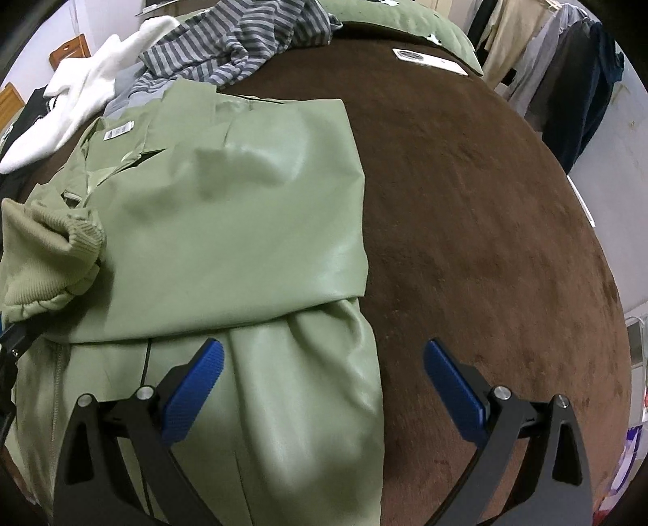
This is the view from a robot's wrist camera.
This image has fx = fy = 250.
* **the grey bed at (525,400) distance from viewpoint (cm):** not in the image
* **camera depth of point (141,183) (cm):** 15.8
